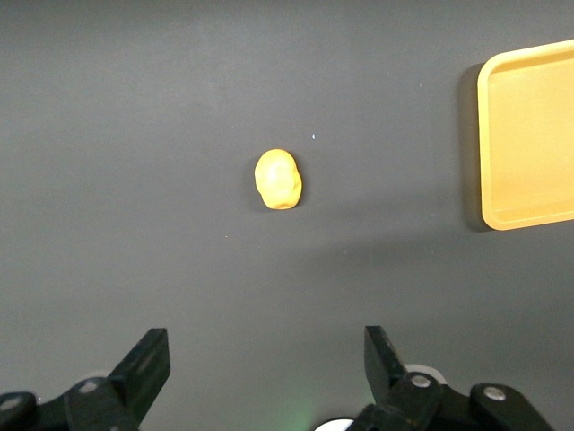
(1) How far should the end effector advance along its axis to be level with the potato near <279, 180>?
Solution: 0.355 meters
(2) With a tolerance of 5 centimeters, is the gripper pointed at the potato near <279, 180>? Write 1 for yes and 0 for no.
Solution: 0
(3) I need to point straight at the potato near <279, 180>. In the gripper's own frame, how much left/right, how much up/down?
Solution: left by 0.006 meters, up by 0.089 meters
